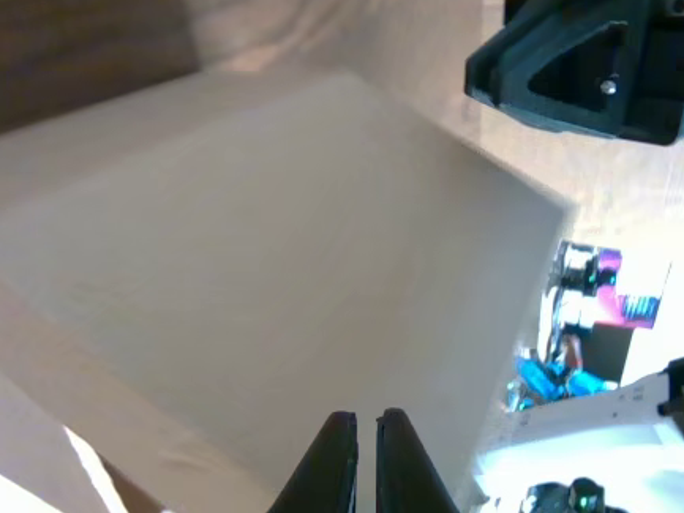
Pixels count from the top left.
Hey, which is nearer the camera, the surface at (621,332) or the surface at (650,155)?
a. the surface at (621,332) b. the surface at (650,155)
b.
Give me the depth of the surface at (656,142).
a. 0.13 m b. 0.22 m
b.
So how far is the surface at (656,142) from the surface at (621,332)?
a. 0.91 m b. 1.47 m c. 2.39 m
c.
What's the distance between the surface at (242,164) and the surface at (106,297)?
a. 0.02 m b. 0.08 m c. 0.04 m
b.
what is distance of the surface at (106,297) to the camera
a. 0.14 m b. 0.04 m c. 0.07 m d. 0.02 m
a.
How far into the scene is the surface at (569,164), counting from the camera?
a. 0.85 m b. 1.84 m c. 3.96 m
a.
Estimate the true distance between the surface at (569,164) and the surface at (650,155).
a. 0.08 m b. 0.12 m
b.
